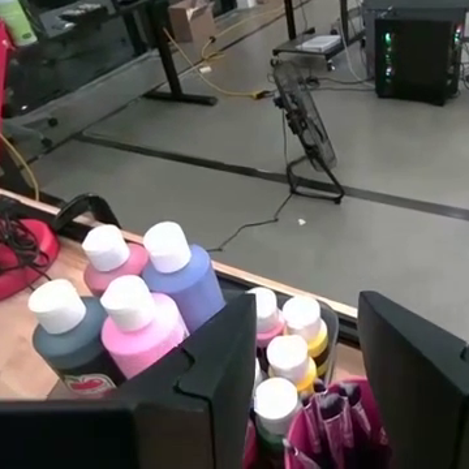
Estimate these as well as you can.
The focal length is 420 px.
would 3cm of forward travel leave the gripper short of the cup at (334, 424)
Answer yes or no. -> Yes
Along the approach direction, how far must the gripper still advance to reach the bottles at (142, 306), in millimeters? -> 125mm
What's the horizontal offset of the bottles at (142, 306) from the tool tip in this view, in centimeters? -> Left: 9.0cm
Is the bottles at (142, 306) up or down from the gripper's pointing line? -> Down
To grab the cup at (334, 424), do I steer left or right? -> Right
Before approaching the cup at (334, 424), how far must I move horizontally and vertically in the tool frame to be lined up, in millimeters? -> Right: 21mm / down: 116mm
